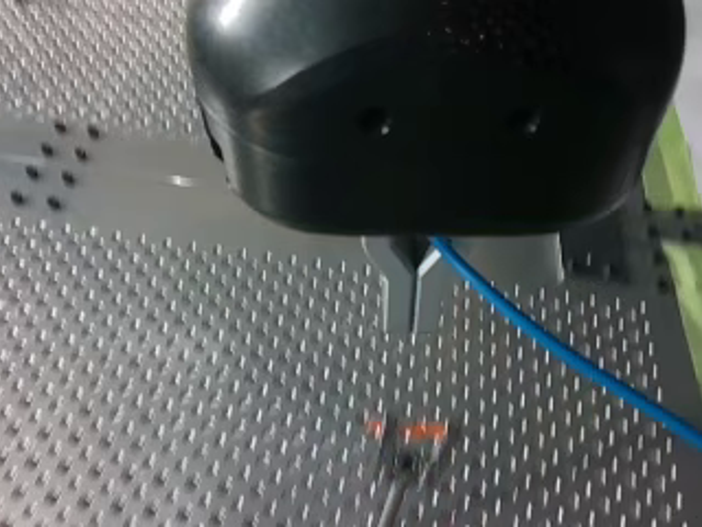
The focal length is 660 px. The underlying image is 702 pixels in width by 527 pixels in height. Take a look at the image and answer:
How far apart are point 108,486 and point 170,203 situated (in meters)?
0.239

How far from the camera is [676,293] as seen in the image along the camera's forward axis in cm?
53.5

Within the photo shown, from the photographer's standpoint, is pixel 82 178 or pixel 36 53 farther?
pixel 36 53

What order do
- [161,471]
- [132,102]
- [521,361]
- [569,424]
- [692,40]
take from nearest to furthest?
[161,471] < [569,424] < [521,361] < [132,102] < [692,40]

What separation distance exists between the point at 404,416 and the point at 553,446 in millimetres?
102

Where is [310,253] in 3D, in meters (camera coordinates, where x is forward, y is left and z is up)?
(0.536, 0.033, 0.008)

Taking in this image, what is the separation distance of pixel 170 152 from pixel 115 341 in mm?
196

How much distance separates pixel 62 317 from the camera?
48.2 centimetres

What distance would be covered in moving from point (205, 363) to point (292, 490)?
4.37 inches

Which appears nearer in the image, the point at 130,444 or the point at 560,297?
the point at 130,444

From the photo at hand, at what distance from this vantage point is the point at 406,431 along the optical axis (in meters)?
0.443

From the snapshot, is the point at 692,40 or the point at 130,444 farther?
the point at 692,40

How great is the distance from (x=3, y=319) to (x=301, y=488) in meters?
0.247

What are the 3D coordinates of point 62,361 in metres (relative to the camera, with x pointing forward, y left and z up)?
(0.462, 0.199, -0.067)

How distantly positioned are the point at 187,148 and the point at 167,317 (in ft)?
0.599

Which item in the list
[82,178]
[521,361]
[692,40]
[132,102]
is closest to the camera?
[521,361]

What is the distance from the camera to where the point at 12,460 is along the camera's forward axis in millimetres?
416

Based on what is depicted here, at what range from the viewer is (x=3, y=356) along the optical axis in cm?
46.3

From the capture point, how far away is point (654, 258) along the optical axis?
55.9 cm

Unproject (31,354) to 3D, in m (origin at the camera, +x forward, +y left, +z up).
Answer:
(0.462, 0.219, -0.063)

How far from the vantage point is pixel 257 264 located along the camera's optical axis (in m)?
0.525

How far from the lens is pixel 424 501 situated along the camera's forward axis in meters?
0.417

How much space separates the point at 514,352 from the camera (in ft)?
1.608
